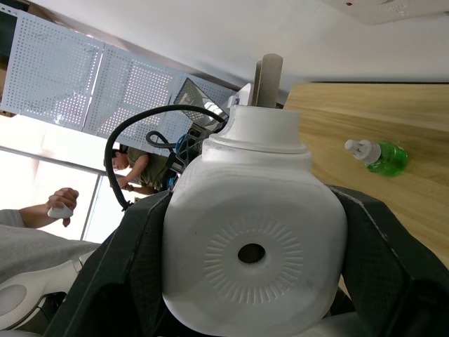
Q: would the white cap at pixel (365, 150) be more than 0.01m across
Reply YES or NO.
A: YES
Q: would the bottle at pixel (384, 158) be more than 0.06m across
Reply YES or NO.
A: NO
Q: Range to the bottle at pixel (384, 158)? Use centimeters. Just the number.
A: 35.1
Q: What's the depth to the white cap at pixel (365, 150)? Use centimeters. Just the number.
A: 34.3
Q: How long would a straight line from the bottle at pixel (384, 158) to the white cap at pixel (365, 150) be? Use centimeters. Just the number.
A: 3.0
